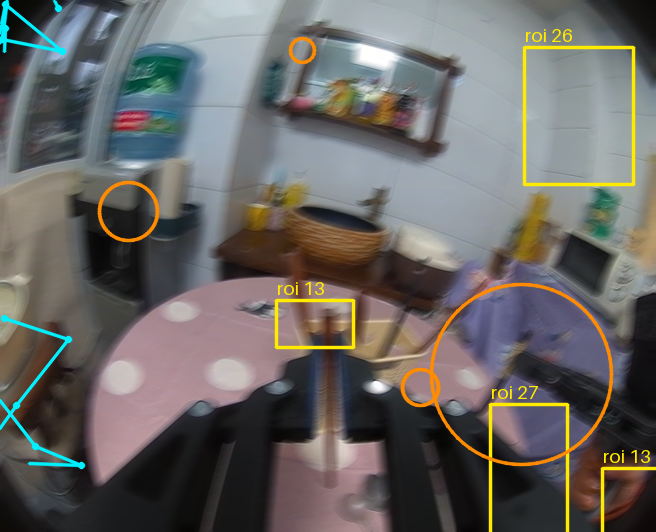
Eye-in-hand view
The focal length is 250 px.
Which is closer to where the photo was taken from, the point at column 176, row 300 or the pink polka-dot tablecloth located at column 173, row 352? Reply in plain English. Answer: The pink polka-dot tablecloth located at column 173, row 352 is closest.
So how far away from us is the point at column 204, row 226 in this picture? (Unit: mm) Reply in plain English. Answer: Roughly 819 mm.
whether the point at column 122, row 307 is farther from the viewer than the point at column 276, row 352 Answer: yes
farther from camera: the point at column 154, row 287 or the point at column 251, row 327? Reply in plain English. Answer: The point at column 154, row 287 is farther.
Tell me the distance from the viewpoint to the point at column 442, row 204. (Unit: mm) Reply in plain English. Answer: About 1123 mm from the camera.
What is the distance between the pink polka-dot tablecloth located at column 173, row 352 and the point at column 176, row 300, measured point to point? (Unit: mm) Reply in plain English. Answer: I'd say 160 mm.
